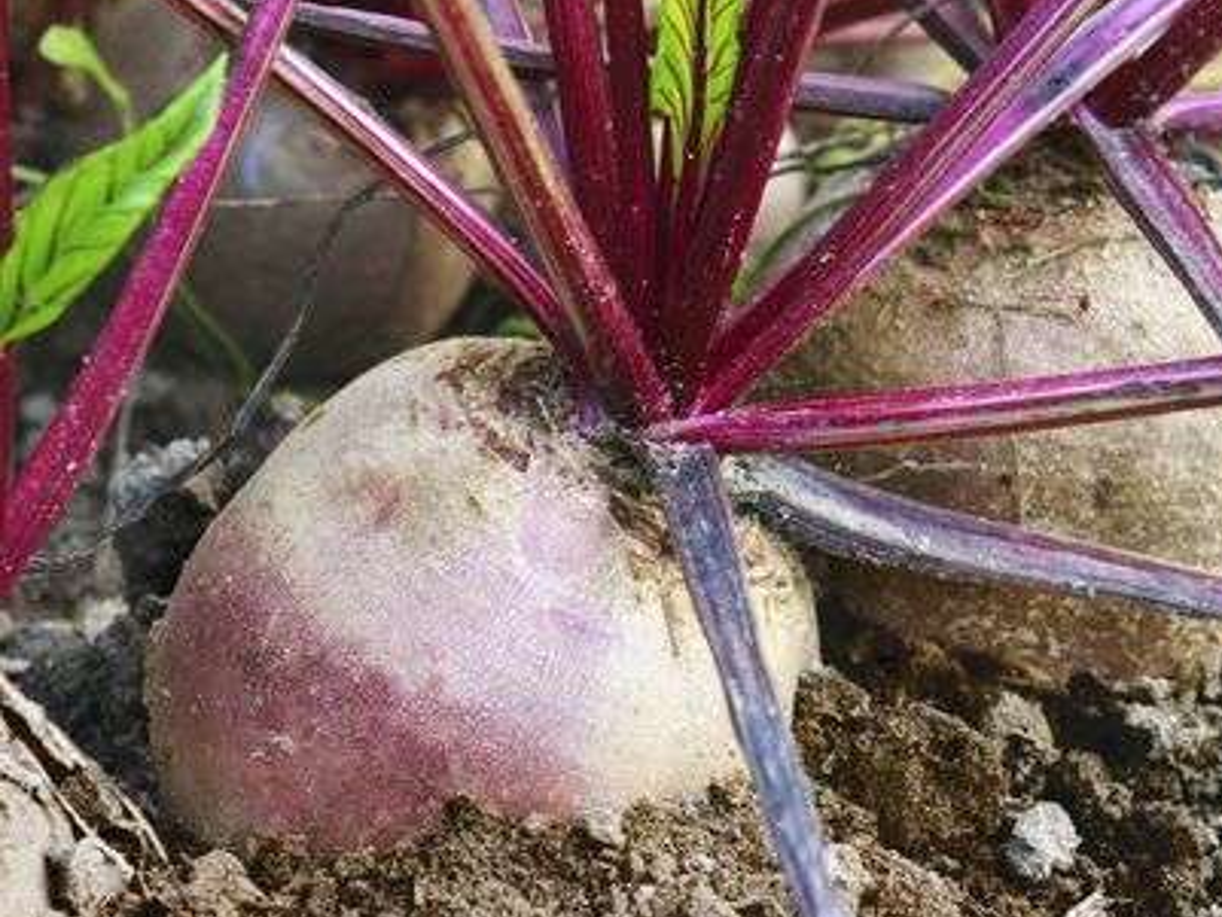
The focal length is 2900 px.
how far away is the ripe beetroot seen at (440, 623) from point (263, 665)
My estimate is 1 inch.

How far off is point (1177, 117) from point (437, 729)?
Somewhere around 6 inches.

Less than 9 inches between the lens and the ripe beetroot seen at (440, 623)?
No.

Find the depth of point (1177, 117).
Maybe 16 inches.

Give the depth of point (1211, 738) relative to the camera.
Around 16 inches.

